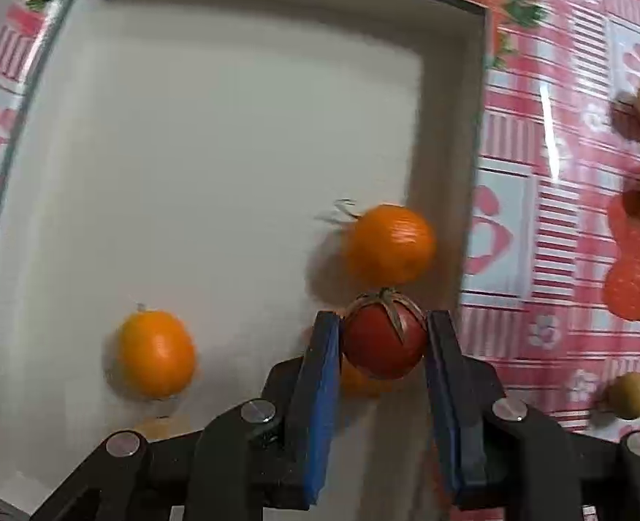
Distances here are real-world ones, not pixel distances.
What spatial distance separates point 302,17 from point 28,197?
167 millimetres

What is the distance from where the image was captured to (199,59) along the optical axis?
20.3cm

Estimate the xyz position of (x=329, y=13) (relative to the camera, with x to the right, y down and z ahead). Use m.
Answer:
(0.002, -0.125, 0.204)

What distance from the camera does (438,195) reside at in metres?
0.20

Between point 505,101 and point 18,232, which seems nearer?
point 18,232

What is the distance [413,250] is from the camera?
172mm

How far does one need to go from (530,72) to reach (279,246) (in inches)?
6.39

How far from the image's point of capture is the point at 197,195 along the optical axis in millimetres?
200

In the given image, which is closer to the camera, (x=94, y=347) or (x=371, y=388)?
(x=371, y=388)

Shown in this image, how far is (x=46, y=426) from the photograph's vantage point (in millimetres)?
193

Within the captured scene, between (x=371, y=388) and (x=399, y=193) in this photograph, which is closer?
(x=371, y=388)

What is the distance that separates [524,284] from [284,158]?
0.13 metres

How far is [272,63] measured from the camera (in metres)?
0.20

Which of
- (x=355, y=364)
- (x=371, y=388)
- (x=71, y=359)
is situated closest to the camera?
(x=355, y=364)

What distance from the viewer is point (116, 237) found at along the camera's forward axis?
7.80 inches

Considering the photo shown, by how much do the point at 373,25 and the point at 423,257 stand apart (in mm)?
123

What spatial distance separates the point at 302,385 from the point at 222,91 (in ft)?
0.53

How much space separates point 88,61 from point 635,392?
0.34m

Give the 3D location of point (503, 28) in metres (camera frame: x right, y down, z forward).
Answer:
(0.100, -0.129, 0.210)

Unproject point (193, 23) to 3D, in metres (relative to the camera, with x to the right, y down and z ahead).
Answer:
(-0.070, -0.120, 0.203)

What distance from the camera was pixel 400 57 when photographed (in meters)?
0.20

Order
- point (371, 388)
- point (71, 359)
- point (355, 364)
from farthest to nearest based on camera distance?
point (71, 359) > point (371, 388) > point (355, 364)

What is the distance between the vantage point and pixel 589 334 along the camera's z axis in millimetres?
203
